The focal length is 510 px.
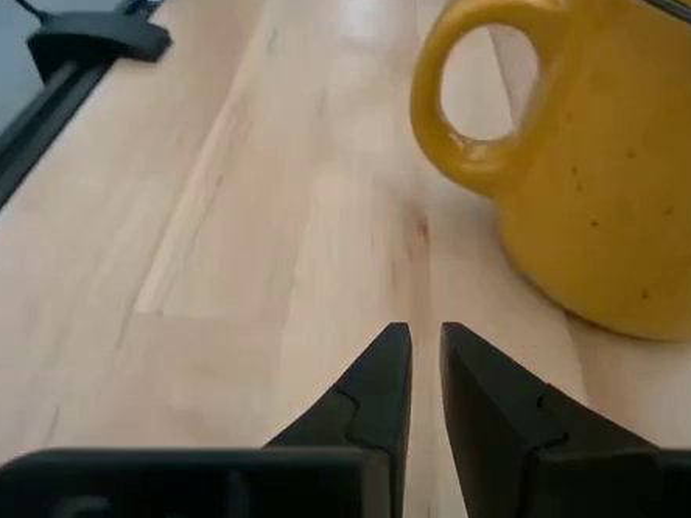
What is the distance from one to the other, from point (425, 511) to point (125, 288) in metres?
0.110

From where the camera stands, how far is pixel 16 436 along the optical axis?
13.0cm

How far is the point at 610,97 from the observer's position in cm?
11.7

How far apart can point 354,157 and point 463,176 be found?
0.057 meters

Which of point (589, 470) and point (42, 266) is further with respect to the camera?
point (42, 266)

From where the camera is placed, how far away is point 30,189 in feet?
0.618

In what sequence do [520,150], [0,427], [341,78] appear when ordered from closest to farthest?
[0,427]
[520,150]
[341,78]

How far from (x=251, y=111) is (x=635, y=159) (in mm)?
164

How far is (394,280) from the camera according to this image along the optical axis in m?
0.170

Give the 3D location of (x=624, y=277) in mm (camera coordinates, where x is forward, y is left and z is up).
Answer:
(142, -82, -5)

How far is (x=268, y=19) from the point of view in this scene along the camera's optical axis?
0.290m

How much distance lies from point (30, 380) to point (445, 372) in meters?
0.112

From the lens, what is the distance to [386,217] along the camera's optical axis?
19.0cm

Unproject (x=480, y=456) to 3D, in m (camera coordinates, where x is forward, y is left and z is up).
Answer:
(0.078, -0.021, -0.031)

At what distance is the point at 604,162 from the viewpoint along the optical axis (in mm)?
127

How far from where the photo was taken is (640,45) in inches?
4.16

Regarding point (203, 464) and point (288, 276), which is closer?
point (203, 464)
